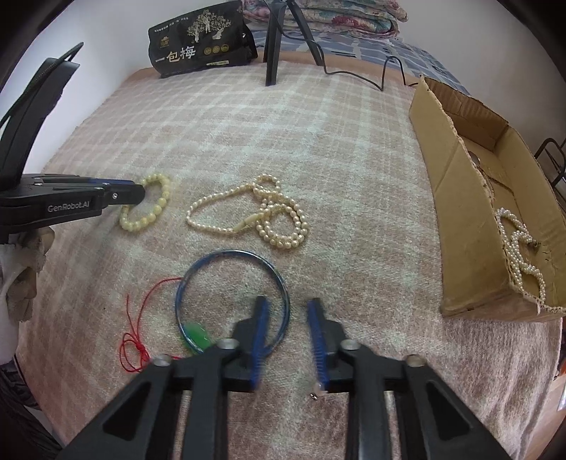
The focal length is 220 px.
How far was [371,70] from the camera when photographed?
0.29 meters

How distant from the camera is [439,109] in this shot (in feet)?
0.39

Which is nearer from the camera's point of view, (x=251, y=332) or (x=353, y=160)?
(x=251, y=332)

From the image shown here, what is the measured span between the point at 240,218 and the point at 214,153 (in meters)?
0.08

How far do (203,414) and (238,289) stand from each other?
0.09 meters

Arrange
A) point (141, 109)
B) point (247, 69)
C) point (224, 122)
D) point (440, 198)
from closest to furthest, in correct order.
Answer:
point (440, 198), point (224, 122), point (141, 109), point (247, 69)

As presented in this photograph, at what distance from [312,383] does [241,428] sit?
0.05 m

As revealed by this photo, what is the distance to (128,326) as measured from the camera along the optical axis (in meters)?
0.12

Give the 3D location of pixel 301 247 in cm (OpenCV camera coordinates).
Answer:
(1.1, 0.1, 13.6)

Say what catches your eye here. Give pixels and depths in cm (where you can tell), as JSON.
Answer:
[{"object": "white pearl strand", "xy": [518, 257]}, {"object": "green pendant", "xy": [196, 334], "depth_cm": 11.5}, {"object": "black cable", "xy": [353, 74]}, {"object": "thin blue bangle", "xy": [230, 252]}, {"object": "pearl necklace", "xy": [263, 193]}, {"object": "black bag", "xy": [201, 38]}]

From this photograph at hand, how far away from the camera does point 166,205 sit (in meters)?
0.16

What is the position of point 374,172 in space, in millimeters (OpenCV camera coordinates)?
(74, -61, 162)

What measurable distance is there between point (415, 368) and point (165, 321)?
13.6cm

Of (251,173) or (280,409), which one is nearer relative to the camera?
(280,409)

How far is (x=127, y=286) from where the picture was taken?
127 mm

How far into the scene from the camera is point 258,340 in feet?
0.26

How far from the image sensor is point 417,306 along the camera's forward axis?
11.6cm

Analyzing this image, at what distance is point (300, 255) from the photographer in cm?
13.4
